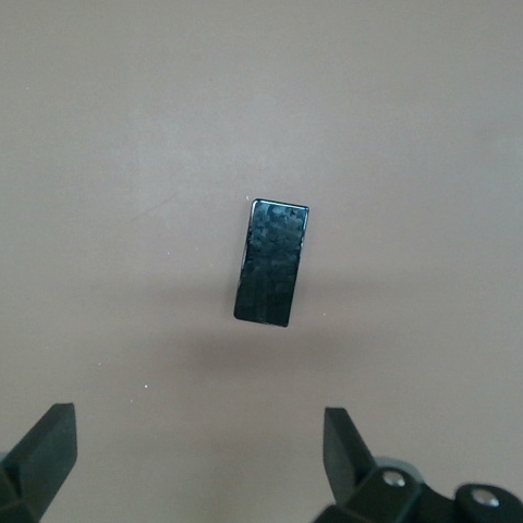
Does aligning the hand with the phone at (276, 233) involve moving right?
Yes
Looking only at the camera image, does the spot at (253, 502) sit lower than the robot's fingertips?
Yes.
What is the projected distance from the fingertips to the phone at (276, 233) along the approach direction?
It's 37.8 centimetres.
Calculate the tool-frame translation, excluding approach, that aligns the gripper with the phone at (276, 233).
It's 7.1 centimetres to the right and 5.4 centimetres up in the gripper's frame.
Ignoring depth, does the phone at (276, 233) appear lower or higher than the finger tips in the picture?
In the picture, the phone at (276, 233) appears higher than the finger tips.
